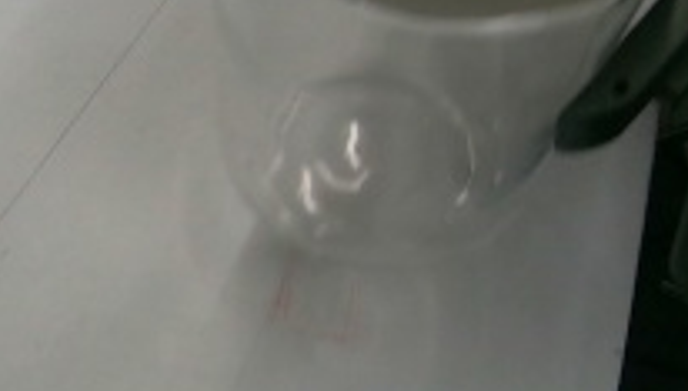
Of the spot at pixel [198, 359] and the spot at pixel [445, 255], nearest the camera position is the spot at pixel [198, 359].
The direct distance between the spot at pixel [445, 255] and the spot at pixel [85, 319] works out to five inches.
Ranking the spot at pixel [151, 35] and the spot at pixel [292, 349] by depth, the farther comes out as the spot at pixel [151, 35].
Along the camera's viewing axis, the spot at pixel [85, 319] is eight inches out.
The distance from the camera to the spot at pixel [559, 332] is ten inches.
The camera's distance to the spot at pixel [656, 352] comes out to ten inches.
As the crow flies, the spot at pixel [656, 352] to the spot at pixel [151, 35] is eight inches.
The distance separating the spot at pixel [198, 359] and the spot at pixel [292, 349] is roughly one inch.
